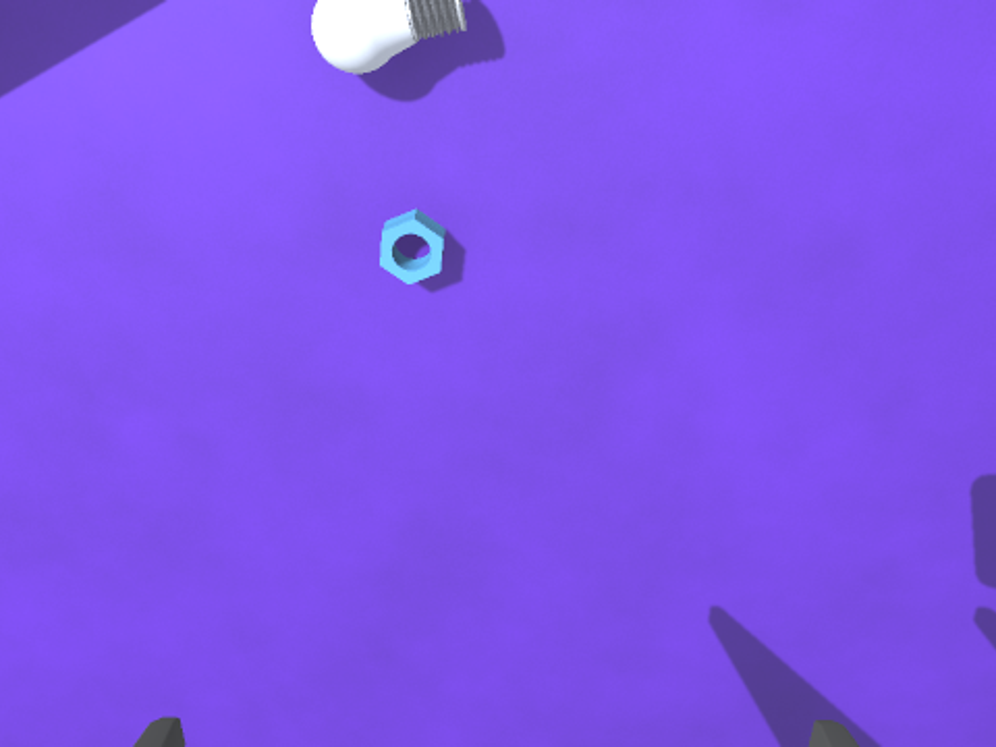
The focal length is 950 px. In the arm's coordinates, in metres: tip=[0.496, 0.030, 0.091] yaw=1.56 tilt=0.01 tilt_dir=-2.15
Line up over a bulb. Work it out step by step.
Bulb: at (378, 28)
Going straight down, the gripper lands at: (499, 251)
Offset right in the picture ≈ -0.028 m
Offset up in the picture ≈ 0.060 m
Picture right, in the arm's axes = (cos(yaw), sin(yaw)) = (cos(1.56), sin(1.56)) = (0.011, 1.000)
Picture up, in the arm's axes = (-sin(yaw), cos(yaw)) = (-1.000, 0.011)
Move = offset right · picture right + offset up · picture up = -0.028 · (0.011, 1.000) + 0.060 · (-1.000, 0.011) = (-0.060, -0.027) m
Target = tip + move = (0.496, 0.030) + (-0.060, -0.027) = (0.436, 0.003) m
Length of the move = √((-0.060)² + (-0.027)²) = 0.066 m
Lined up already (within 0.02 m)? 0.066 ≥ 0.02, so no
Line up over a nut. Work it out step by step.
Nut: at (407, 264)
Going straight down, the gripper lands at: (499, 251)
Offset right in the picture ≈ -0.025 m
Offset up in the picture ≈ -0.002 m
Picture right, in the arm's axes = (cos(yaw), sin(yaw)) = (cos(1.56), sin(1.56)) = (0.011, 1.000)
Picture up, in the arm's axes = (-sin(yaw), cos(yaw)) = (-1.000, 0.011)
Move = offset right · picture right + offset up · picture up = -0.025 · (0.011, 1.000) + (-0.002) · (-1.000, 0.011) = (0.002, -0.025) m
Target = tip + move = (0.496, 0.030) + (0.002, -0.025) = (0.498, 0.005) m
Length of the move = √(0.002² + (-0.025)²) = 0.025 m
Lined up already (within 0.02 m)? 0.025 ≥ 0.02, so no
